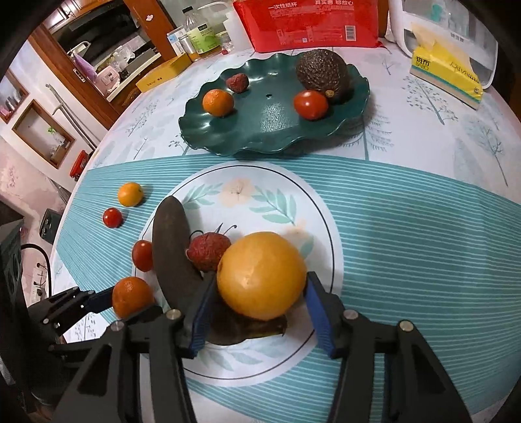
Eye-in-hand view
Dragging both straight at the camera, does the big yellow-orange fruit @ (x=261, y=272) reach it before the yellow fruit @ (x=131, y=193)? Answer: Yes
If the image were displayed upside down on a monitor, which of the big yellow-orange fruit @ (x=261, y=272) or the avocado would a viewer see further down the screen? Answer: The avocado
With only the camera's flash as light, would the big yellow-orange fruit @ (x=261, y=272) receive more flash light than the yellow fruit @ (x=131, y=193)? Answer: Yes
If the photo were rotated 180 degrees, would the yellow fruit @ (x=131, y=193) be to the right or left of the avocado? Answer: Right
If something is placed just right of the yellow fruit @ (x=131, y=193) in the picture, is it on the side of the yellow fruit @ (x=131, y=193) that faces the big yellow-orange fruit @ (x=261, y=272)? Answer: Yes
